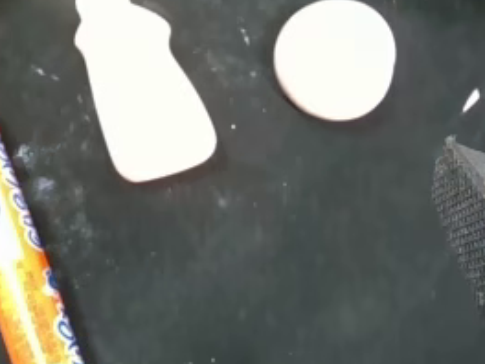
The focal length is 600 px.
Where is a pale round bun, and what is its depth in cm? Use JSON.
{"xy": [335, 43], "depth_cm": 32.7}
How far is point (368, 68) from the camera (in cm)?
32.6
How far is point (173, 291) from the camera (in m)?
0.295
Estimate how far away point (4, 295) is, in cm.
25.9
